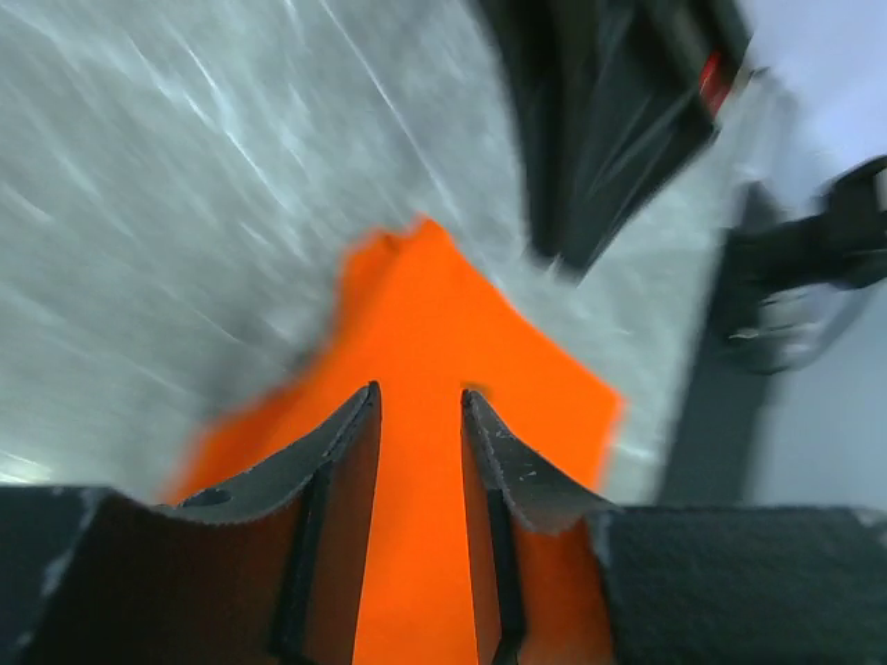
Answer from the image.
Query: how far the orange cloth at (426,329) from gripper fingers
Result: Distance from the fingertips to the orange cloth: 15.5 centimetres.
